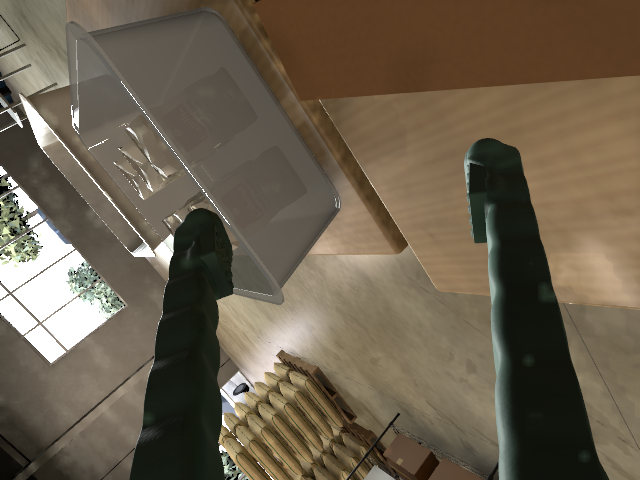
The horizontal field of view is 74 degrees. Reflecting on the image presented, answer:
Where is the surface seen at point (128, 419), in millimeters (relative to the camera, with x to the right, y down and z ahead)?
(-5442, 5101, 12091)

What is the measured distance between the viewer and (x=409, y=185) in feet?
1.72

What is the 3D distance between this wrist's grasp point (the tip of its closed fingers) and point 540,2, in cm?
14.6

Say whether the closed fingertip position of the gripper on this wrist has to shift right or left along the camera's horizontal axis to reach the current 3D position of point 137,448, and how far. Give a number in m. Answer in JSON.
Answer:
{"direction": "left", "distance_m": 0.041}

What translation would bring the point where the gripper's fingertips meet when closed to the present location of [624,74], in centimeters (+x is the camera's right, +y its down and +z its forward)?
(13.8, -6.4, 3.2)

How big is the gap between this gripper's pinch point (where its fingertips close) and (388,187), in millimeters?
396

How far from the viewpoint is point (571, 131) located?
34.1 centimetres

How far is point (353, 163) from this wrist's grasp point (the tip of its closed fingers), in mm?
449

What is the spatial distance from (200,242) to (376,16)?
0.691 ft

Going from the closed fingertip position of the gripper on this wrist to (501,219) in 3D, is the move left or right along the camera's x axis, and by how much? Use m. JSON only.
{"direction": "right", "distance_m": 0.039}

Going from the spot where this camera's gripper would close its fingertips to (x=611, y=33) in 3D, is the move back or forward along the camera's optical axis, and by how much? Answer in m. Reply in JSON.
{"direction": "forward", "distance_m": 0.024}

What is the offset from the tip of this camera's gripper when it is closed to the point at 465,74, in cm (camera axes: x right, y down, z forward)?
(8.1, -8.7, 9.1)

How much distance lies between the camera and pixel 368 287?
9.891 feet

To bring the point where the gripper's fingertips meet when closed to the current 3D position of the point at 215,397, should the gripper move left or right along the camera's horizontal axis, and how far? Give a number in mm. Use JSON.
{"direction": "left", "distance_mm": 32}

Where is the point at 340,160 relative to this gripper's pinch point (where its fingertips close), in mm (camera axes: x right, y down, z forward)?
(20, -97, 429)

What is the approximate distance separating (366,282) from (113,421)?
38.770 ft

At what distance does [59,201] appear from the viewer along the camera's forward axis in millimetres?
11464

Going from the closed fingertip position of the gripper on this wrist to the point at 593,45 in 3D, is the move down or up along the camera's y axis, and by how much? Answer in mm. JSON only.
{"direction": "up", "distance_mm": 78}

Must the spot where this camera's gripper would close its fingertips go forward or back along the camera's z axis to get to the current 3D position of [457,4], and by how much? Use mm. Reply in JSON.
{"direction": "forward", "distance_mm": 64}

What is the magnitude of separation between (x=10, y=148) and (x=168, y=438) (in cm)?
1370.9
